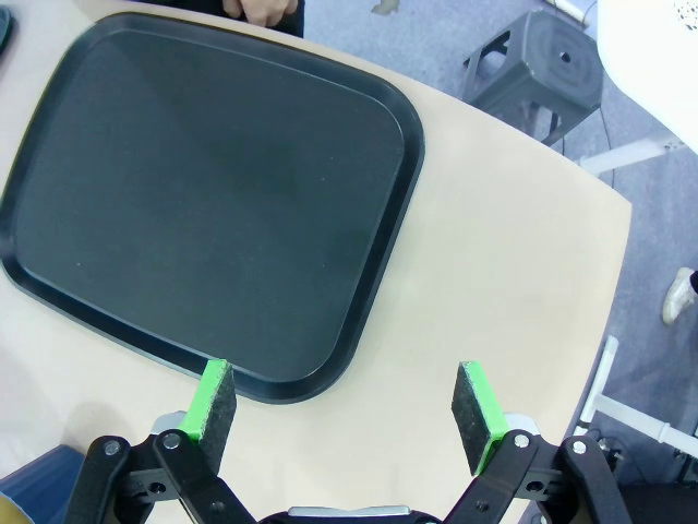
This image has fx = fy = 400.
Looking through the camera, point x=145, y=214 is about 11.3 inches away.
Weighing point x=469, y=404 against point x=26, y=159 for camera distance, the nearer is point x=469, y=404.
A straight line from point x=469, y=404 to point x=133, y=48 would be 14.7 inches long.
